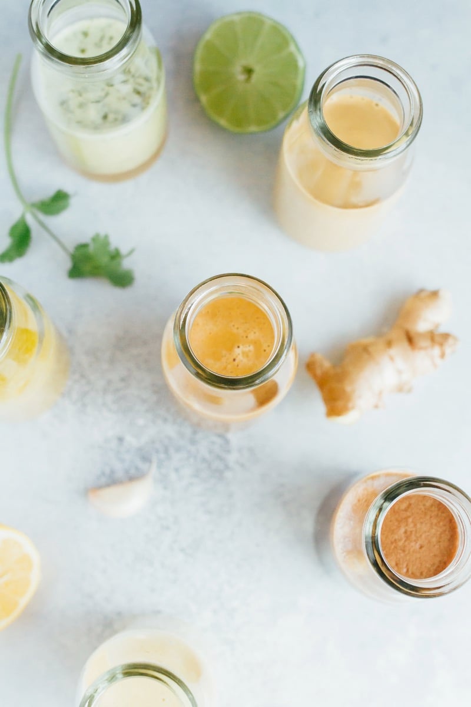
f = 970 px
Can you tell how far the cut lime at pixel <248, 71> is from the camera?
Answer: 449 mm
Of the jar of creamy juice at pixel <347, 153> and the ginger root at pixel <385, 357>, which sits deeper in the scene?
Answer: the ginger root
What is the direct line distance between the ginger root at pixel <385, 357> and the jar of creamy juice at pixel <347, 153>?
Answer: 105 mm
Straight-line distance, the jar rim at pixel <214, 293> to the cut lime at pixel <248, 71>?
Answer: 118 mm
